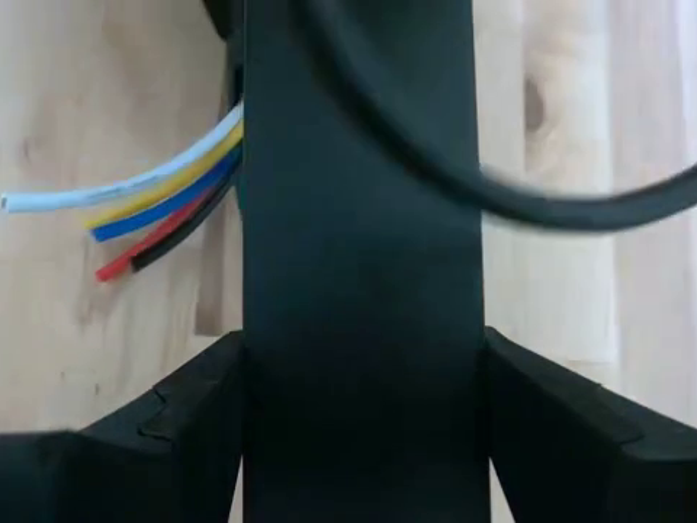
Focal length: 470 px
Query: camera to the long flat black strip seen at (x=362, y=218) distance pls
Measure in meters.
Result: 0.097 meters
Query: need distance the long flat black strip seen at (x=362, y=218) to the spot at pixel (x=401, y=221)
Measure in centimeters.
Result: 0.8 centimeters
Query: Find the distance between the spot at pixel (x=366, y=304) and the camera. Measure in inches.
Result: 3.7 inches
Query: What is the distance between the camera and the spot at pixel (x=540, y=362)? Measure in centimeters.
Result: 8.9 centimeters
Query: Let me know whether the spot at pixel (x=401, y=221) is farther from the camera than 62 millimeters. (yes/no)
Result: Yes
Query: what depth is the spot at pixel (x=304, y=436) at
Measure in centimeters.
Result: 9.1 centimeters
